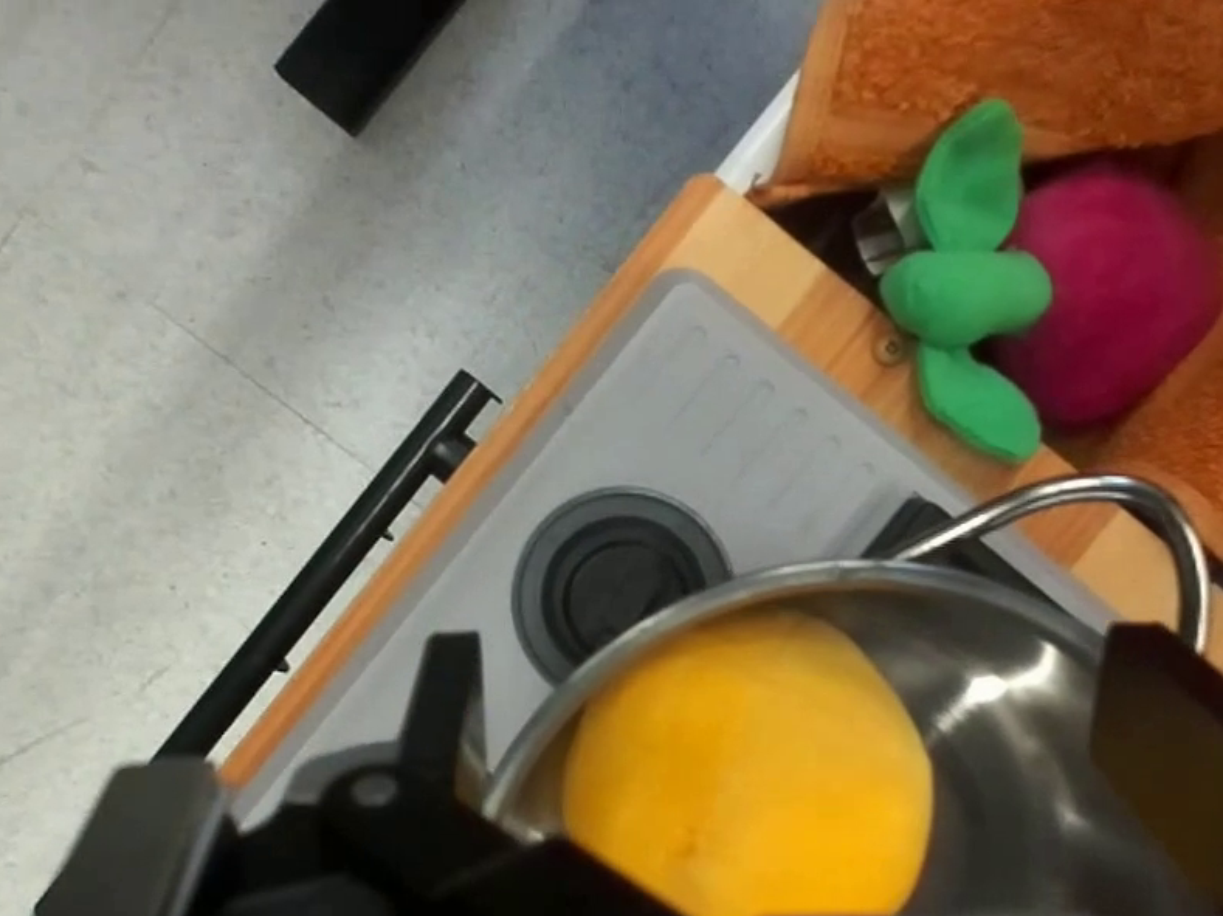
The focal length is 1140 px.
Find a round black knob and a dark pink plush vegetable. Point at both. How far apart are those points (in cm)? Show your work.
Round black knob: at (625, 577), depth ≈ 24.9 cm
Dark pink plush vegetable: at (1113, 295), depth ≈ 26.8 cm
Difference across the image ≈ 13.3 cm
Depth difference = 26.8 - 24.9 = 1.9 cm
Distance = sqrt(difference across the image^2 + depth difference^2) = sqrt(13.3^2 + 1.9^2) = 13.4 cm
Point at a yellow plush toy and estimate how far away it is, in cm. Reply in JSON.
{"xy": [743, 763], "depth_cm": 18.2}
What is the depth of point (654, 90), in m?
0.789
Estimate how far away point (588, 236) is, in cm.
79.3
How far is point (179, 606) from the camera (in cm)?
81.0
